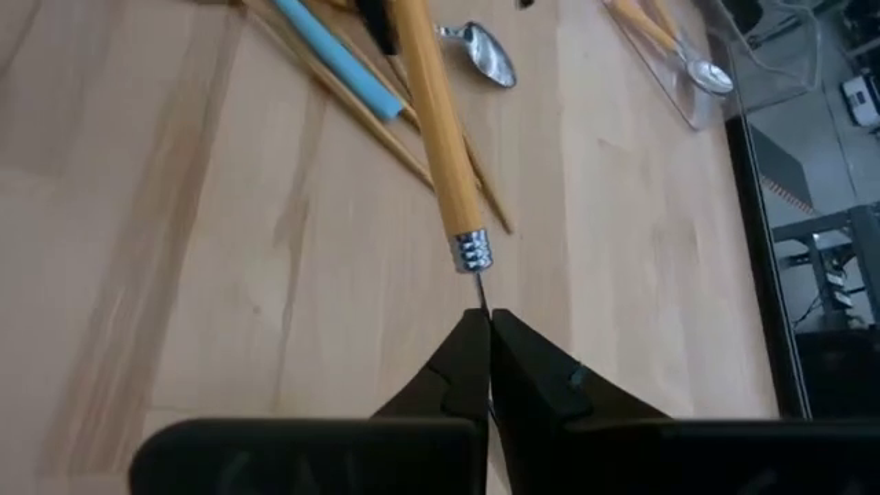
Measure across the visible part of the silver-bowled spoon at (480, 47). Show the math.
Real size: about 5.6 cm
Edge pixels: (458, 27), (516, 80)
Apparent size = sqrt((516 - 458)^2 + (80 - 27)^2) = 79 px
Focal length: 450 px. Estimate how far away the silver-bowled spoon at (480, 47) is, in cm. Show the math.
Distance from the camera = focal length * real size / apparent size = 450 * 5.6 / 79 = 31.9 cm
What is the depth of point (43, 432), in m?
0.145
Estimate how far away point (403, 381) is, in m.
0.223
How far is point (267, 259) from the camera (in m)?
0.201
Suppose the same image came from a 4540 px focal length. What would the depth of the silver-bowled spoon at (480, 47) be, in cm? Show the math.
Distance from the camera = focal length * real size / apparent size = 4540 * 5.6 / 79 = 321.8 cm
